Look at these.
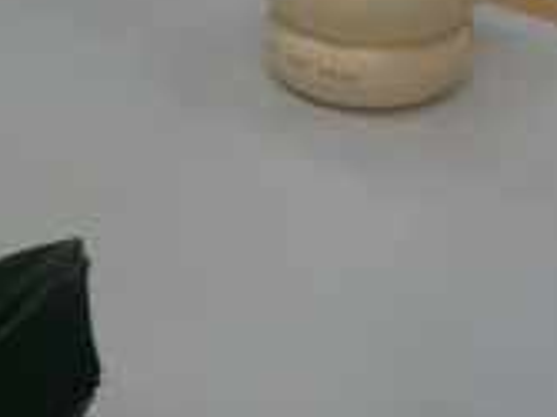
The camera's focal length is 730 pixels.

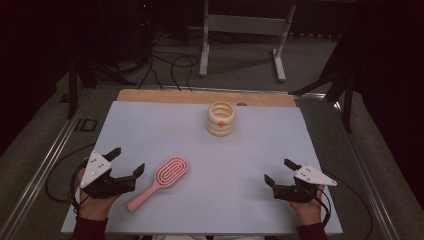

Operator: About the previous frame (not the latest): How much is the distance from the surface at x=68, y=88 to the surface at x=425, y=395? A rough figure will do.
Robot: They're about 23 centimeters apart.
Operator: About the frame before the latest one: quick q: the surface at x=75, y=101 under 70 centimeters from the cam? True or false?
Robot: True.
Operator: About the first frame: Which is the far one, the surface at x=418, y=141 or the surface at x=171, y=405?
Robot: The surface at x=418, y=141 lies farther out.
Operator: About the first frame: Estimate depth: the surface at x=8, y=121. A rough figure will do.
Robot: That's 33 centimeters.
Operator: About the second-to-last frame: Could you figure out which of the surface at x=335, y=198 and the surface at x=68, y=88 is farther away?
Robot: That would be the surface at x=68, y=88.
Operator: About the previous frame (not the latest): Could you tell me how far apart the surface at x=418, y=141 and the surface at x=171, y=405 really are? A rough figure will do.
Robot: Straight line: 16 centimeters.
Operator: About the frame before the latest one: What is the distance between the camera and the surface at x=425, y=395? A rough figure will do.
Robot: 20 centimeters from the camera.
